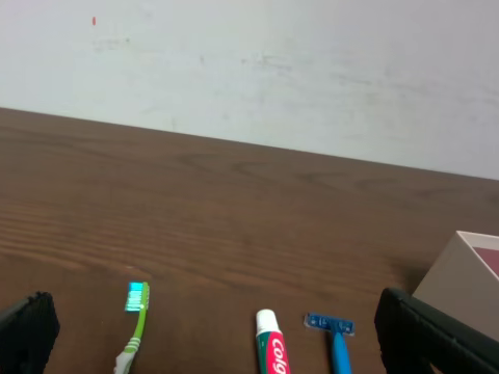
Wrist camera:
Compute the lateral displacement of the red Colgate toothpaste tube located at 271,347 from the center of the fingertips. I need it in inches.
right by 1.9 in

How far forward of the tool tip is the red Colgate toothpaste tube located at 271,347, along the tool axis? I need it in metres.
0.103 m

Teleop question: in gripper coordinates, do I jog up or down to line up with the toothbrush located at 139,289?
down

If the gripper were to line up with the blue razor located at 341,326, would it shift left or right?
right

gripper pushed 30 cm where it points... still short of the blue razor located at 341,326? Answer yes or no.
no

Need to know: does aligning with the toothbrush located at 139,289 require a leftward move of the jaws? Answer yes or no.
yes

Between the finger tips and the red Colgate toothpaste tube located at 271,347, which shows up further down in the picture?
the red Colgate toothpaste tube located at 271,347

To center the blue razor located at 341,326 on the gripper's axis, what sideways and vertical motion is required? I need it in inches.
right by 4.6 in, then down by 6.6 in

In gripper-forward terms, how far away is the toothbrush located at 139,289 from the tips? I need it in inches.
6.1 in

